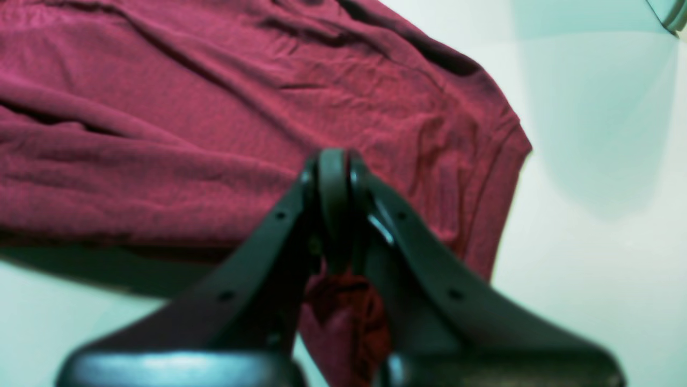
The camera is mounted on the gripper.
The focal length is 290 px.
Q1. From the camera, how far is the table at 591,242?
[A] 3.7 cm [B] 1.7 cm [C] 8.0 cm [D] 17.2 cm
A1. D

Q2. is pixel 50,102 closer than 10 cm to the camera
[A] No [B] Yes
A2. A

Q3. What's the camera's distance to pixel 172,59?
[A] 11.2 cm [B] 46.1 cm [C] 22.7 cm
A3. C

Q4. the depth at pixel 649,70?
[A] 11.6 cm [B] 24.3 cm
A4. B

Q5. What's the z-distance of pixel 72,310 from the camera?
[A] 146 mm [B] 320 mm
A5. A

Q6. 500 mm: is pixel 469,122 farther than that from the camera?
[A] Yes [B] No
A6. B

